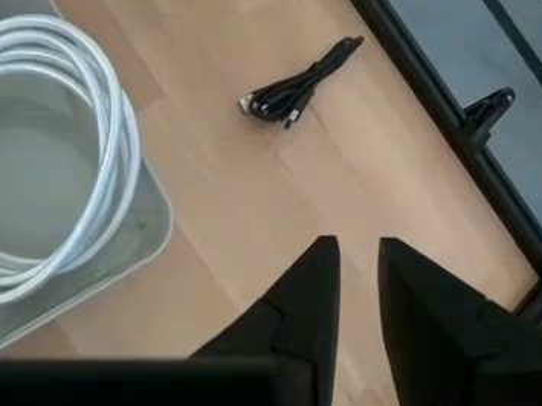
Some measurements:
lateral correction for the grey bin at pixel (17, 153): left
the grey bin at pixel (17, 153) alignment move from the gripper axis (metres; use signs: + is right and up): [-0.198, -0.041]
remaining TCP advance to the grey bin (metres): 0.199
